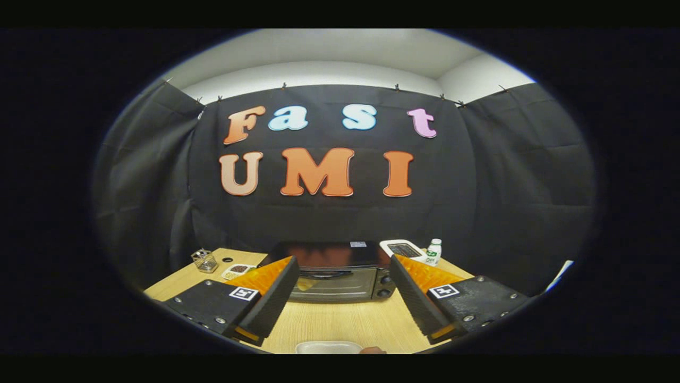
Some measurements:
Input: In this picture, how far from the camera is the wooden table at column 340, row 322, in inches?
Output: approximately 13.2 inches
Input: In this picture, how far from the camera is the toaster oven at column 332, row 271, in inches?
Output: approximately 16.3 inches
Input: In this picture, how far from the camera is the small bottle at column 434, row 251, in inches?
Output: approximately 22.5 inches
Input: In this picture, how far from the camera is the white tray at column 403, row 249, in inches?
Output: approximately 26.1 inches
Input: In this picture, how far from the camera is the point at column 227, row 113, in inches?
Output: approximately 31.3 inches
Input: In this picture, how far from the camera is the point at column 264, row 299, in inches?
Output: approximately 2.9 inches
